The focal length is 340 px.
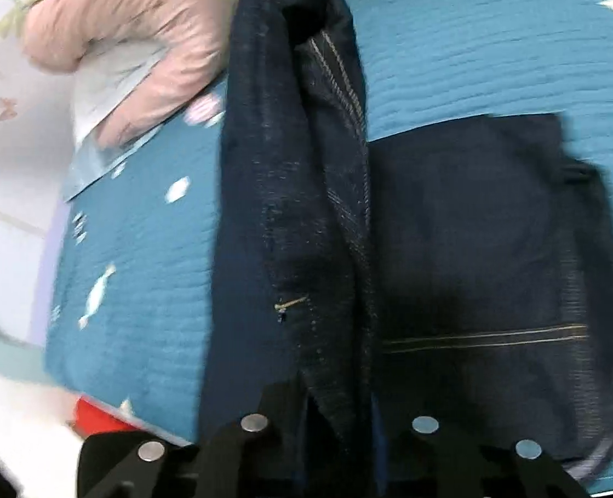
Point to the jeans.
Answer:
(296, 204)

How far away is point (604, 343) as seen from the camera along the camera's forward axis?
138 millimetres

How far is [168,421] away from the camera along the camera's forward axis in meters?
0.342

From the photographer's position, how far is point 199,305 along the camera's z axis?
1.186 feet

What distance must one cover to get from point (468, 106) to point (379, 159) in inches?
3.75

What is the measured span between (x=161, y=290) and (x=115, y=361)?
164mm

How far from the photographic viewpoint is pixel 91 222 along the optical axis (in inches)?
28.17

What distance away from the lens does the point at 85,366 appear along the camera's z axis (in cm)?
52.7

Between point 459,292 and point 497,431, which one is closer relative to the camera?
point 497,431

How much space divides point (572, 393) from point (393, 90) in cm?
30.5

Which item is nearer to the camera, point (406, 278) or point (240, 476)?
point (240, 476)

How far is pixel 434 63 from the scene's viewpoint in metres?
0.290

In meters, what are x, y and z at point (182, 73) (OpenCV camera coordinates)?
(-0.212, -0.295, 0.488)

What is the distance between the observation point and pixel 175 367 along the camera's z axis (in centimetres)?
35.8

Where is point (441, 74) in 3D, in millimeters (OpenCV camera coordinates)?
(126, -174, 281)

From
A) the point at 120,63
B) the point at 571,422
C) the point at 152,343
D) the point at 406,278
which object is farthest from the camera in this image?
the point at 120,63

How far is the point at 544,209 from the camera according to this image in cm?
18.8

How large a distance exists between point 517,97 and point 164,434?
508 millimetres
